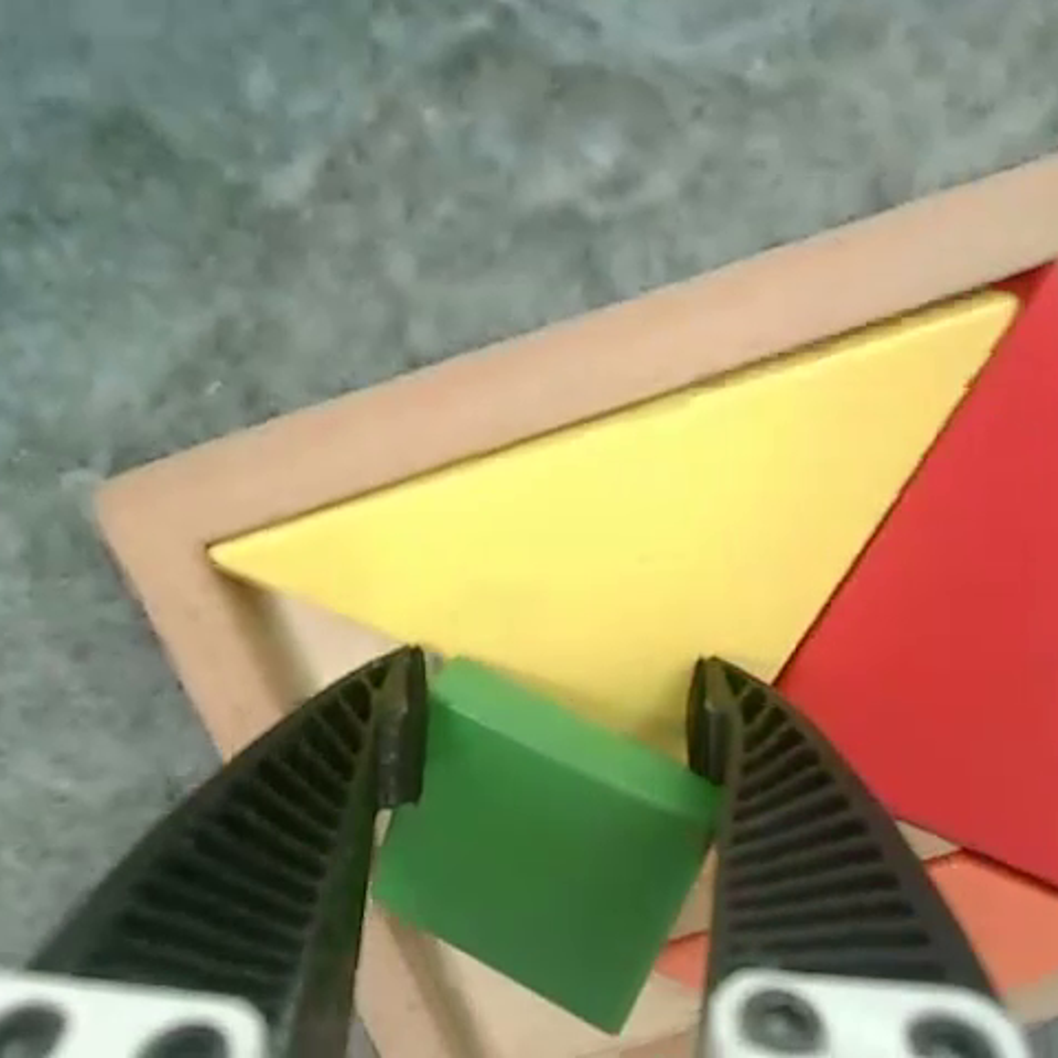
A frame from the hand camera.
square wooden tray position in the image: (646, 340)
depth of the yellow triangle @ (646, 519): 12 cm
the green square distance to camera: 11 cm
